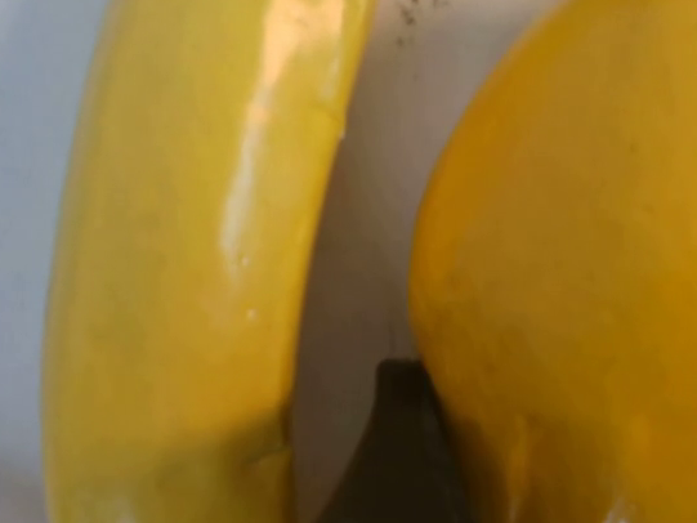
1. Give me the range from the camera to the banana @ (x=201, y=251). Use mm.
102
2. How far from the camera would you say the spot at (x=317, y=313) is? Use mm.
136
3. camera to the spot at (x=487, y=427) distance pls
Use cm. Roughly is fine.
10
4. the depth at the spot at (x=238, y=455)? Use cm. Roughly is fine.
11
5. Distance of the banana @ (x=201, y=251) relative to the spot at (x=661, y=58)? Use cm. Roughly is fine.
6
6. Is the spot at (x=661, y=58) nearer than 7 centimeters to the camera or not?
no
